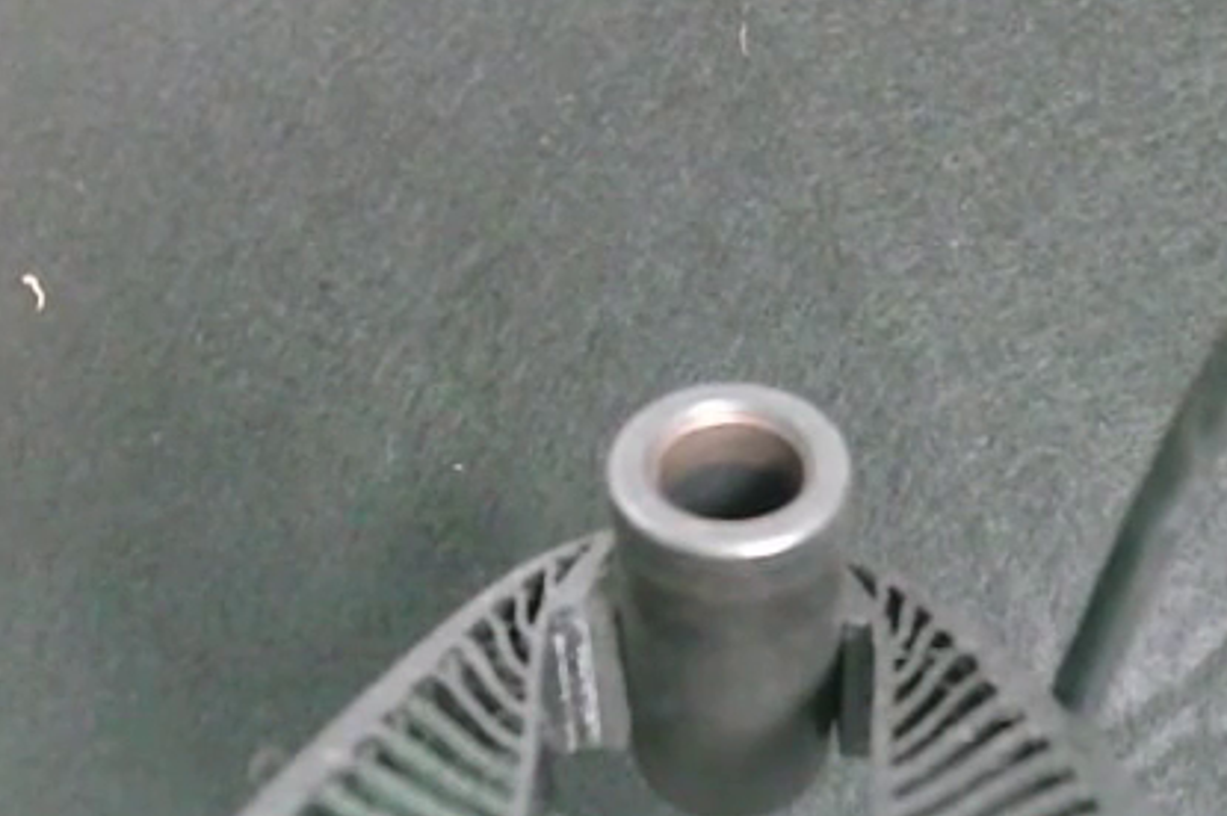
Operator: Looking at the picture, what's the actual width of the dark steel sleeve at (725, 477)?
Robot: 2 cm
